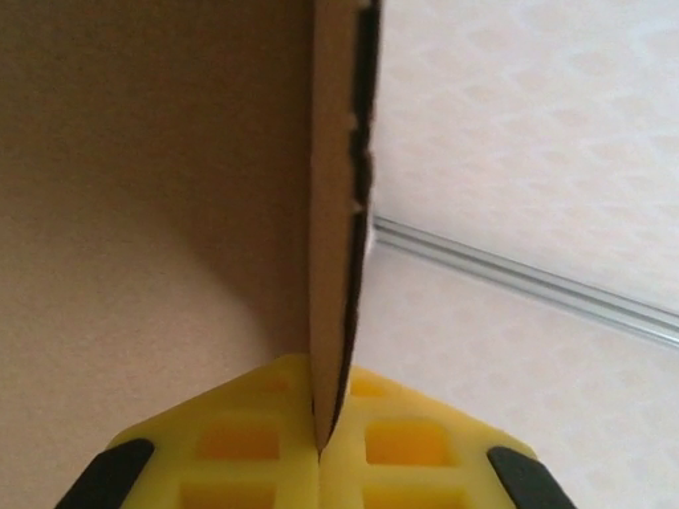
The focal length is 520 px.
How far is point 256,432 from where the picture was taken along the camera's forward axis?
7.2 centimetres

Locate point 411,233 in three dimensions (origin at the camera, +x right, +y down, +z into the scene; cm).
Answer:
(10.8, -3.2, 79.0)

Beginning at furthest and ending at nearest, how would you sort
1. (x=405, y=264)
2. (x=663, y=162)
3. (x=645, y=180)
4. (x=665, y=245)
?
(x=405, y=264)
(x=665, y=245)
(x=645, y=180)
(x=663, y=162)

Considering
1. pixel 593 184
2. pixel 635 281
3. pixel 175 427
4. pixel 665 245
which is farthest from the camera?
pixel 635 281

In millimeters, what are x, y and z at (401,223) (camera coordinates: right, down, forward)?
(93, -48, 792)

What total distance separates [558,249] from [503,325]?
151 mm

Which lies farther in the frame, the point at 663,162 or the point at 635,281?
the point at 635,281

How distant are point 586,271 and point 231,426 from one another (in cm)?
67.9

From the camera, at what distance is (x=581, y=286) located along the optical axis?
0.714 meters

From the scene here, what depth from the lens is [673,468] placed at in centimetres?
65.3

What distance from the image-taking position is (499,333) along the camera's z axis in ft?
2.438

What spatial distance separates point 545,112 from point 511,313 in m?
0.401

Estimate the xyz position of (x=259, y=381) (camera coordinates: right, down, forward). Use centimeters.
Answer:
(-1.3, 2.0, 8.2)

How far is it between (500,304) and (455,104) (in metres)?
0.389

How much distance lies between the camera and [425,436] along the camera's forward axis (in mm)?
72

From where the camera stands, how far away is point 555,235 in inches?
24.03

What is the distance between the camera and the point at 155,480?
0.189 ft

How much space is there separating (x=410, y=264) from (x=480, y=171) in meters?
0.277

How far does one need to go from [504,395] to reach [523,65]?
1.580 feet

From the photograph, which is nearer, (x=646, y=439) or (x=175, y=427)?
(x=175, y=427)

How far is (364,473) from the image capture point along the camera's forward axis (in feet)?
0.198

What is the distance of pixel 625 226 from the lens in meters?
0.522
